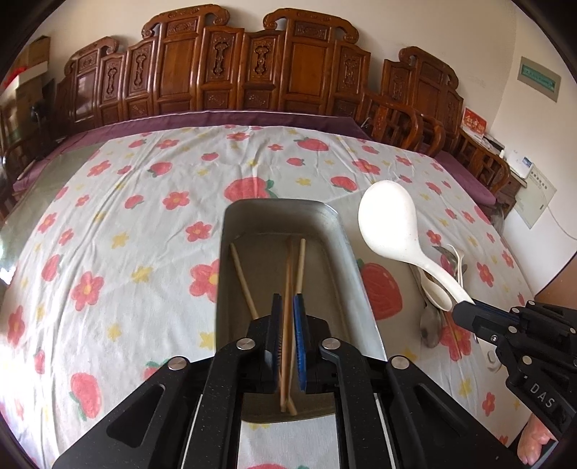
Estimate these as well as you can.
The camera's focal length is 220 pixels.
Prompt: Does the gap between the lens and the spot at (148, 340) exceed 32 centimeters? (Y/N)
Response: N

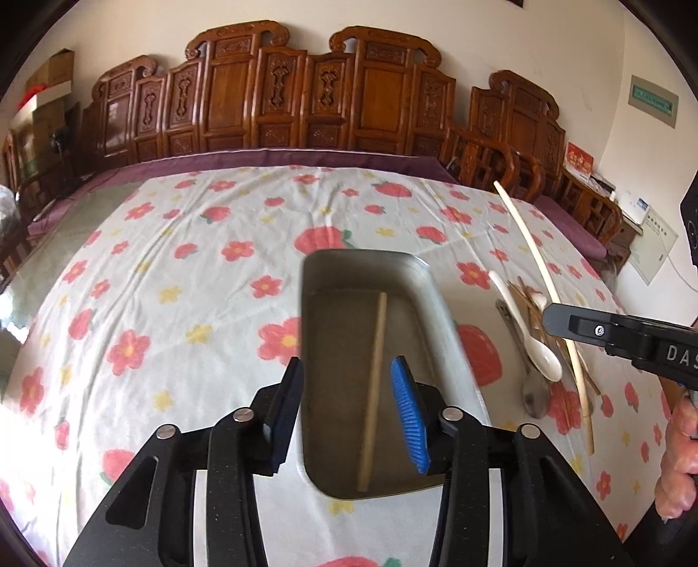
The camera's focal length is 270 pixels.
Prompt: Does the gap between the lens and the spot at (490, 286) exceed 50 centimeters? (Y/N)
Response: N

